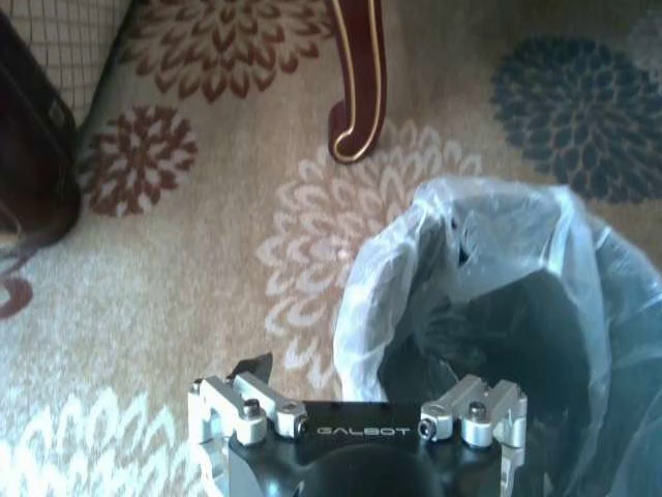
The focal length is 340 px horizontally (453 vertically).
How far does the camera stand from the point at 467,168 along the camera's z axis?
65.1 centimetres

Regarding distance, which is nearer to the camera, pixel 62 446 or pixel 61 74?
pixel 62 446

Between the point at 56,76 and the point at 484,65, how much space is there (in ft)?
2.75

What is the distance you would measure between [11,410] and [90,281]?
6.50 inches

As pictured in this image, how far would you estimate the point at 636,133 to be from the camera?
2.202ft

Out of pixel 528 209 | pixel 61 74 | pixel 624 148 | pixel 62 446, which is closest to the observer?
pixel 528 209

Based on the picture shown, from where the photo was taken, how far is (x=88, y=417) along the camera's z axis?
1.545ft

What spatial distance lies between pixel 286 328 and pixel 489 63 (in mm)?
637

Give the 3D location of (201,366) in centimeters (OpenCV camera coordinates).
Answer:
(-20.2, 13.1, 50.2)

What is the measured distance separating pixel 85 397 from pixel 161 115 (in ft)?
1.45

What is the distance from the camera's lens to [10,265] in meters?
0.57

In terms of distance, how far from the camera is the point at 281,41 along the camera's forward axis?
794 millimetres

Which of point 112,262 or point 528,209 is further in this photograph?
point 112,262

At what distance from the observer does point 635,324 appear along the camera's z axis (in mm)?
231

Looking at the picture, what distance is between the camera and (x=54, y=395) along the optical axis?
484 mm

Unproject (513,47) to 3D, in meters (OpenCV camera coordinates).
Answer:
(0.418, -0.354, 0.778)

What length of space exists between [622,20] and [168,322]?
111.9cm

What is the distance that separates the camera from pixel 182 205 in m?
0.62

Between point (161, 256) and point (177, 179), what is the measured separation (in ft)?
0.43

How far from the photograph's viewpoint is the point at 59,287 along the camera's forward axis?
0.56 m

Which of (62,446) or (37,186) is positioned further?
(37,186)

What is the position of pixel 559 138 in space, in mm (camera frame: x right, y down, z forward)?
(453, -168, 671)

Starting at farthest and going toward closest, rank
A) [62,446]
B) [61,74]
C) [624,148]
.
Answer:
[624,148]
[61,74]
[62,446]
